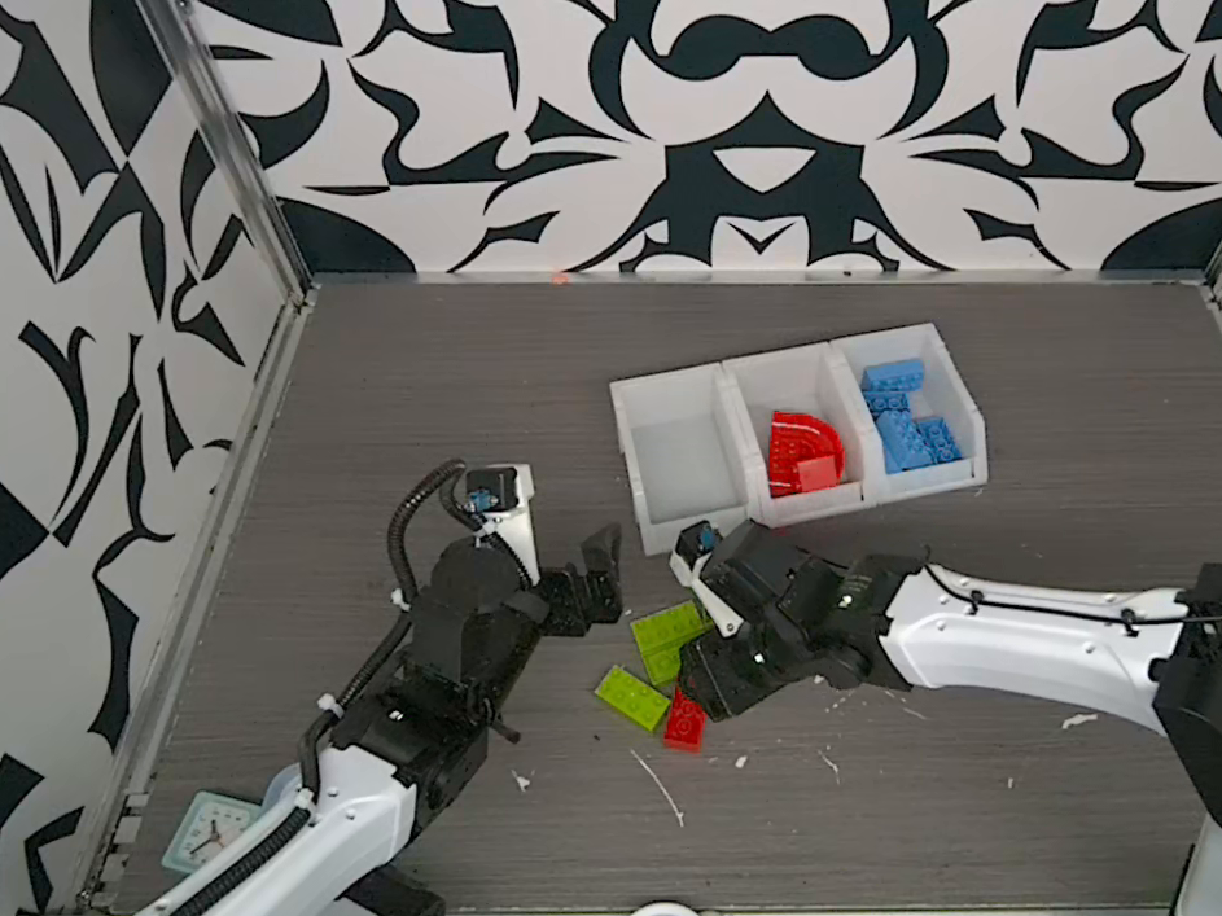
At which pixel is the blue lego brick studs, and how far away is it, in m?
(883, 386), 1.104 m
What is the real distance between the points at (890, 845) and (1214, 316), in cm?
80.5
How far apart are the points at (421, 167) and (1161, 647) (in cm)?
94.9
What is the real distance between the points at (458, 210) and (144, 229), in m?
0.347
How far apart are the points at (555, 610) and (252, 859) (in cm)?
28.5
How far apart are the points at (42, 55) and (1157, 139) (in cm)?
113.5
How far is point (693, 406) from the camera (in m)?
1.062
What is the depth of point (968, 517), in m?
1.027
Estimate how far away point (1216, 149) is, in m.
1.151
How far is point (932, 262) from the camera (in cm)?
128.8
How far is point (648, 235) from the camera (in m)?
1.240
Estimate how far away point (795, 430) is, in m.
1.056
